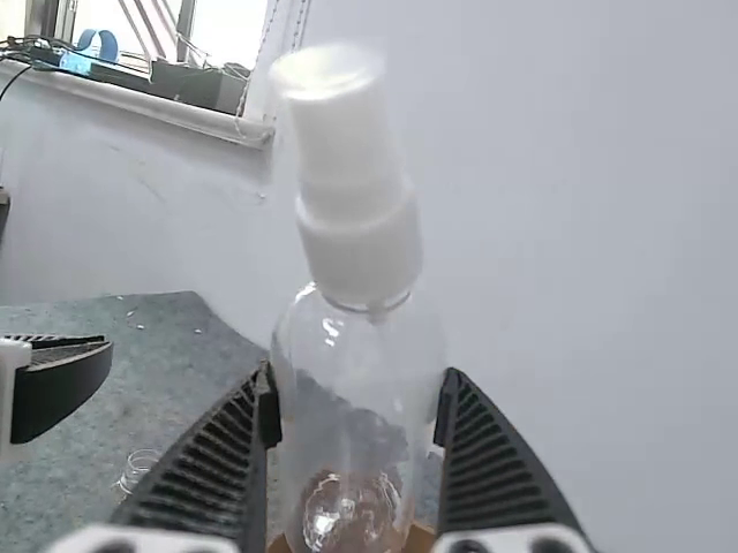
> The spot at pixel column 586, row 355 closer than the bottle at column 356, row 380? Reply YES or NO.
NO
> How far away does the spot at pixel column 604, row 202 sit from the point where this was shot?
It's about 478 mm away.
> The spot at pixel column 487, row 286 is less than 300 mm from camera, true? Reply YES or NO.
NO
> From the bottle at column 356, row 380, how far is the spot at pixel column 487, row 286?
Looks like 453 mm.
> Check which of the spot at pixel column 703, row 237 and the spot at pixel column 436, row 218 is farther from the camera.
The spot at pixel column 436, row 218 is further away.
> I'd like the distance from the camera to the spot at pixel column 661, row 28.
Close to 444 mm.
